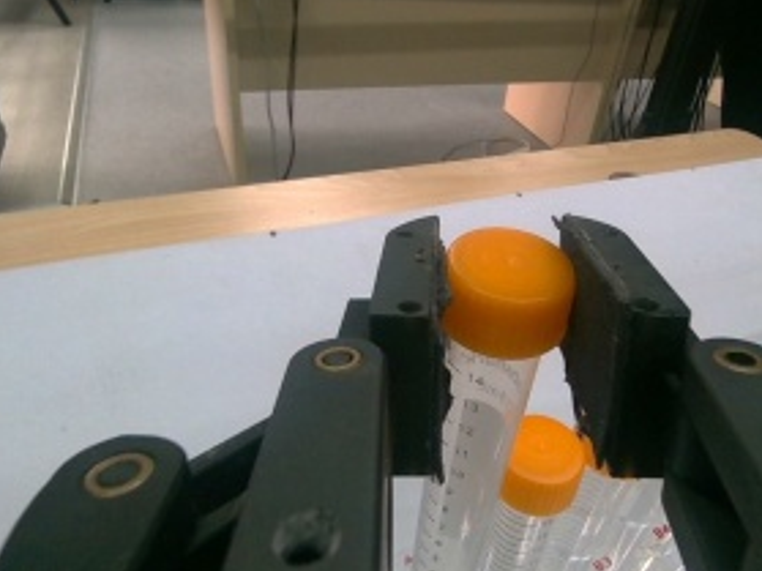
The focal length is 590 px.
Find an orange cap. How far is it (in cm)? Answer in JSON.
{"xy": [509, 271], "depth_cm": 10.1}
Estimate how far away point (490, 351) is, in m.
0.098
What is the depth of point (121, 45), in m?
2.689
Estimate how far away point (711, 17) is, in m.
1.433
